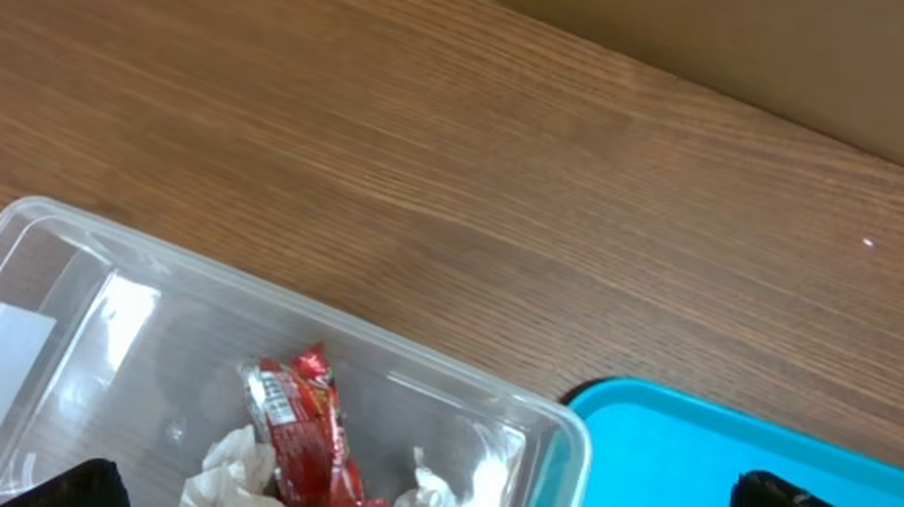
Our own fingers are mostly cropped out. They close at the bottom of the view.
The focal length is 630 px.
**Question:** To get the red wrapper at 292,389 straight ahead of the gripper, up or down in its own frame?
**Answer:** Down.

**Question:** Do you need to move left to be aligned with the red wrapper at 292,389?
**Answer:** Yes.

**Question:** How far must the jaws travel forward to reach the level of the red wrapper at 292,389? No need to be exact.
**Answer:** 22cm.

